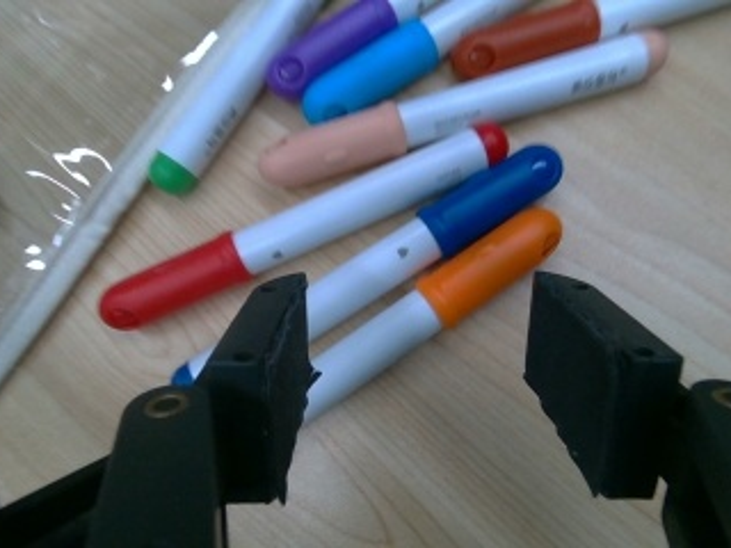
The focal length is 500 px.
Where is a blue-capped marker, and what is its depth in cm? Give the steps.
Position in the image: (442, 229)
Edge pixels: (416, 220), (441, 258)
Apparent size = sqrt((441 - 416)^2 + (258 - 220)^2) = 45 px
True size: about 1.4 cm
Depth = focal length * true size / apparent size = 500 * 1.4 / 45 = 15.6 cm
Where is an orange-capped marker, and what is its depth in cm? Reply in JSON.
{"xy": [442, 293], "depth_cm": 14.3}
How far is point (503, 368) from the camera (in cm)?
15.2
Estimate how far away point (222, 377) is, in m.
0.069
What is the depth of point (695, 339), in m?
0.150
